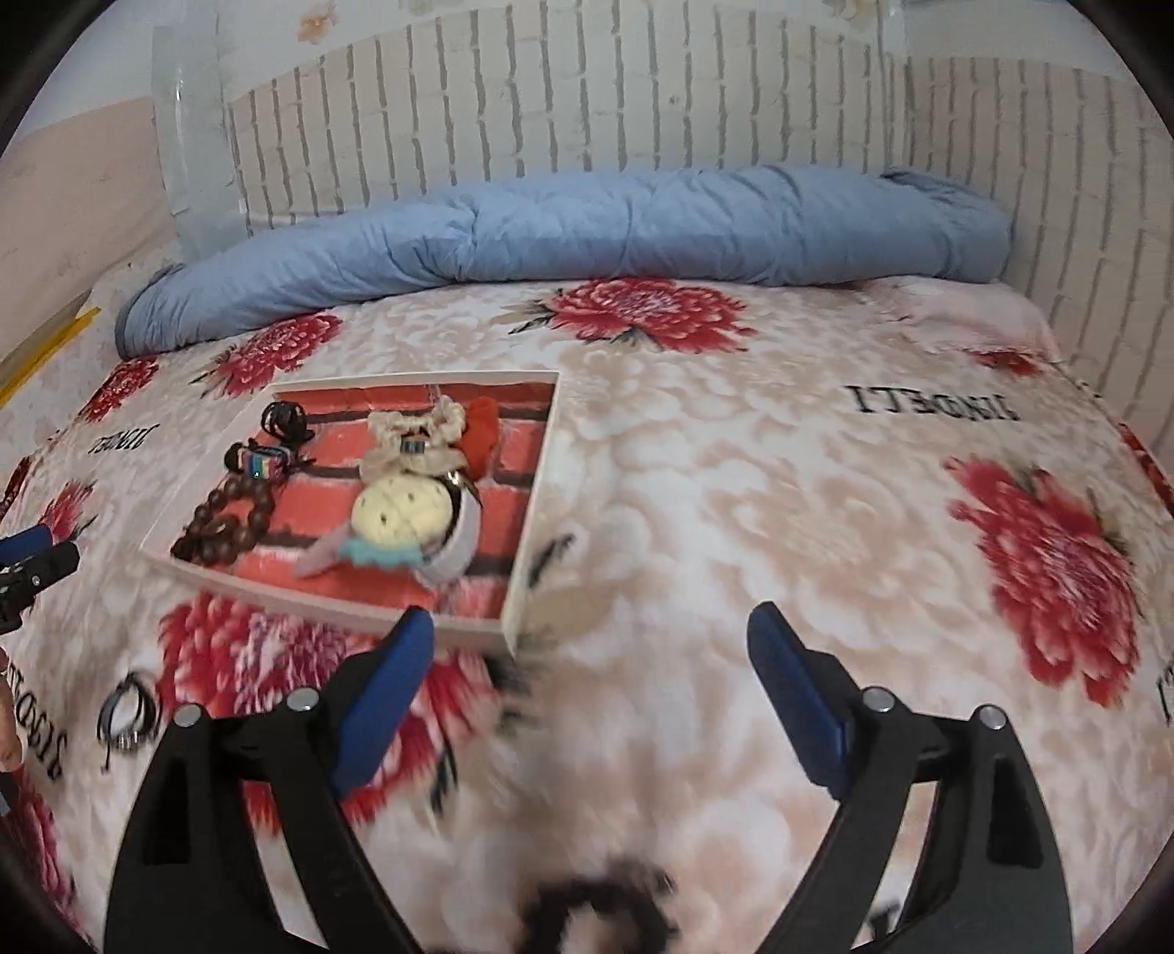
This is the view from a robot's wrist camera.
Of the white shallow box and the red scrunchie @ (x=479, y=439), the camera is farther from the red scrunchie.
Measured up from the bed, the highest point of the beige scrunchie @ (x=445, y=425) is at 2.6 in.
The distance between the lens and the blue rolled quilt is 22.9 in.
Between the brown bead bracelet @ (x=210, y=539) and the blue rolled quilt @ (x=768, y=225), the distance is 31.3 in.
